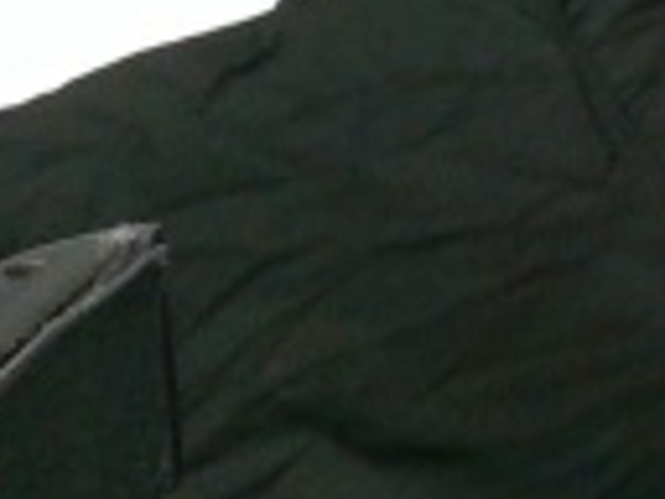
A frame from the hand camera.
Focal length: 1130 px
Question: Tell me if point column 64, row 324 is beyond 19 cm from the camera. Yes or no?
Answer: No

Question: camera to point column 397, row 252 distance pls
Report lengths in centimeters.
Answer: 25

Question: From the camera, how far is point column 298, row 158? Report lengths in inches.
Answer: 10

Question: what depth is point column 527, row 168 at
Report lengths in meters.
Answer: 0.24

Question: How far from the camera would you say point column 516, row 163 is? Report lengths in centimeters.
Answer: 24

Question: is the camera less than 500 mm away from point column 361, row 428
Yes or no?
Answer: Yes

